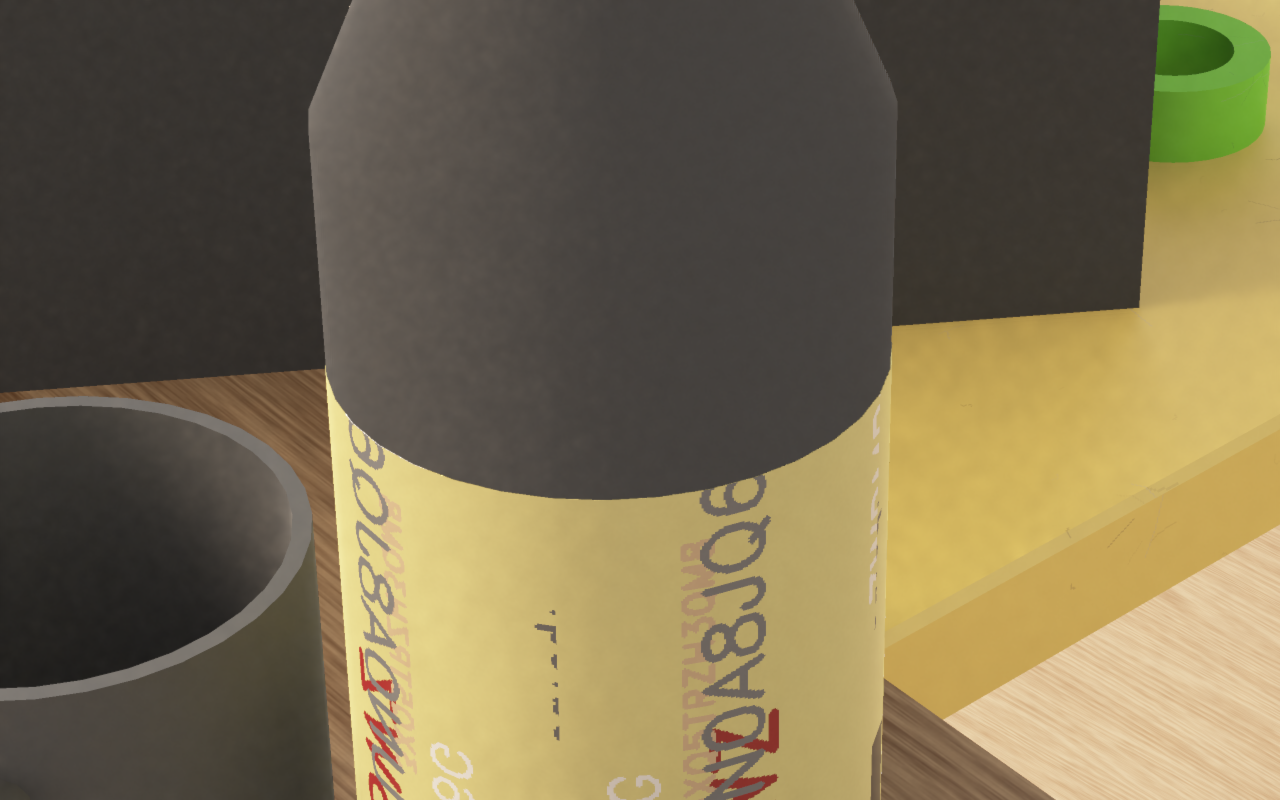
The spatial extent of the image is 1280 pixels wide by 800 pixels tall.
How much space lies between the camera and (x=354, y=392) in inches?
17.37

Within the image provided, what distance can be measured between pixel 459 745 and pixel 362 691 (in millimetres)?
22

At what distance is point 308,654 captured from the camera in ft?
1.700

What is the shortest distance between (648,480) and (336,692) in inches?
9.20

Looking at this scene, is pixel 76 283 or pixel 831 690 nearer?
pixel 831 690

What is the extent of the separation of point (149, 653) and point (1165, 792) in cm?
116.0

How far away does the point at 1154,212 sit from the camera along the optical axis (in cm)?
80.8

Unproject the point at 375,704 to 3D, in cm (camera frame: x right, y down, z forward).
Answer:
(-3.6, 4.2, 46.7)

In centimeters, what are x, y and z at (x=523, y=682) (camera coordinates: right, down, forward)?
(-1.5, 3.7, 44.4)

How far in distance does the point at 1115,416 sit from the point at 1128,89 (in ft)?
0.234

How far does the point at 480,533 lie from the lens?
435mm

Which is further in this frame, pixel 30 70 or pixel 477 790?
pixel 30 70

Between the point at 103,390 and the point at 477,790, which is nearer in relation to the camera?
the point at 477,790

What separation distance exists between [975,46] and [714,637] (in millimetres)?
313

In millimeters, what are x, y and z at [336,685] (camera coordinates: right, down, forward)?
(-58, 54, 650)

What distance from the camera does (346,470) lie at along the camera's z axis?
45.2 cm

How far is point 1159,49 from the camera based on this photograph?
85.9cm

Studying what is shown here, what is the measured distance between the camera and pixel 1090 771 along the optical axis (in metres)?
1.689

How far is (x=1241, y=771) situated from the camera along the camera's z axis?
168.7 centimetres

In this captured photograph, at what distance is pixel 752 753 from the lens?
1.490 ft

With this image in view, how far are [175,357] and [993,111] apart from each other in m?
0.185
